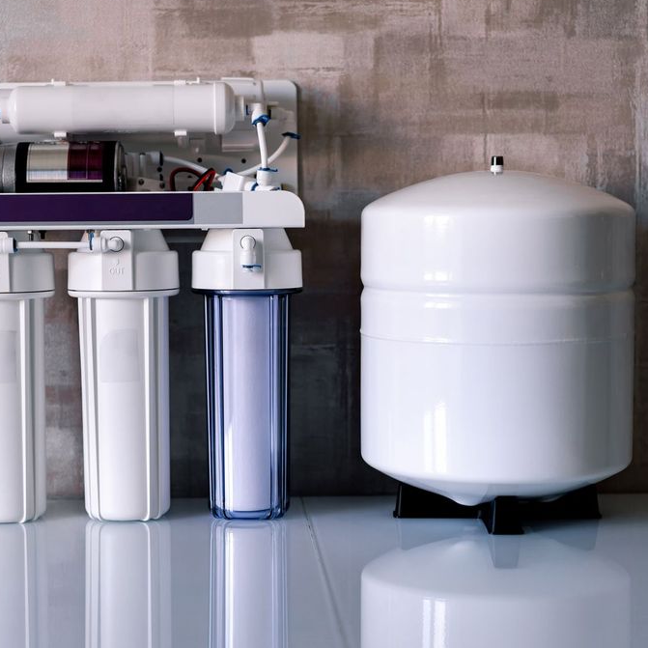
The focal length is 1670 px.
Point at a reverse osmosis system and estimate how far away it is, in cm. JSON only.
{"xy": [122, 285], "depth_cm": 168.8}
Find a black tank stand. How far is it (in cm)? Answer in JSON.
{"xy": [500, 509], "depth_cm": 167.1}
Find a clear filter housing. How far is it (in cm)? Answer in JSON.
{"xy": [248, 402], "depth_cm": 170.5}
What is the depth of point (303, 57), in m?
1.836
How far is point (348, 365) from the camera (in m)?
1.876
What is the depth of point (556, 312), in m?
1.599
